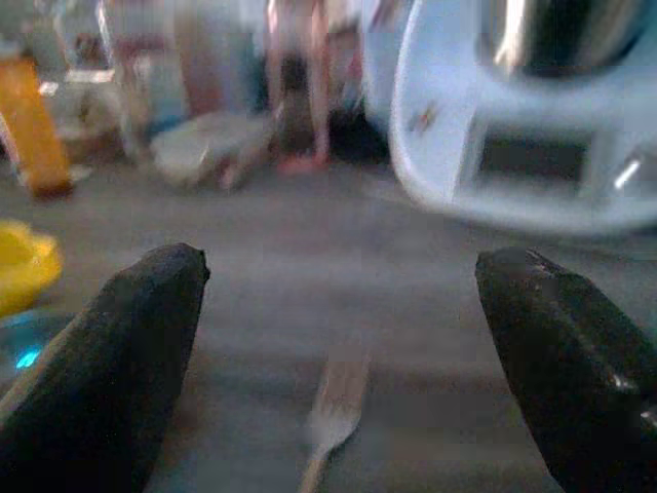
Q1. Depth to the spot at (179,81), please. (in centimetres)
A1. 54.5cm

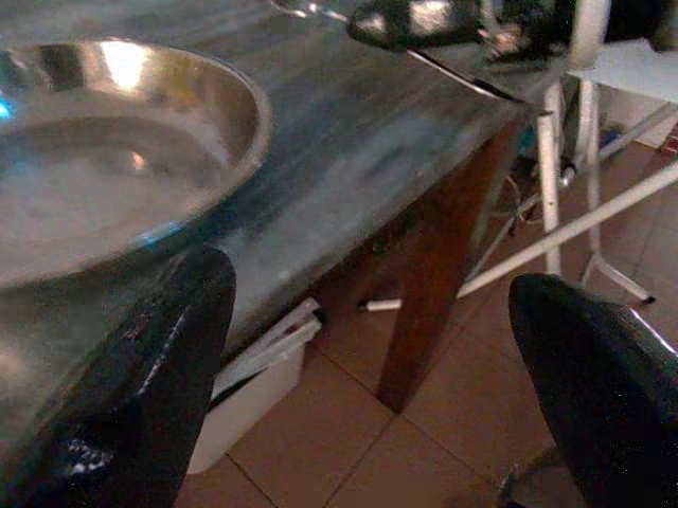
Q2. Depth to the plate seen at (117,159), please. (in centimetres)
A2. 18.3cm

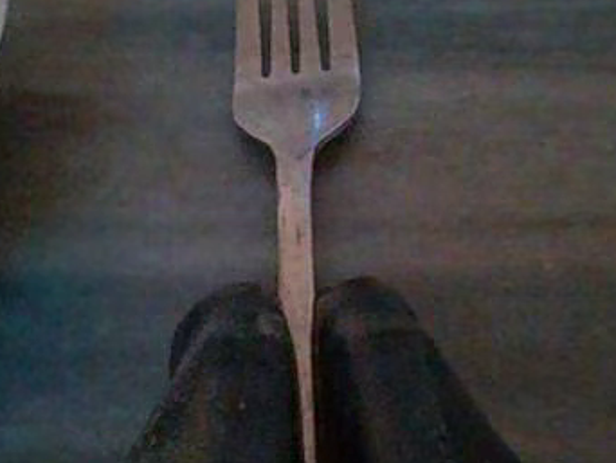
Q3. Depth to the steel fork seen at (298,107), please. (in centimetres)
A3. 13.0cm

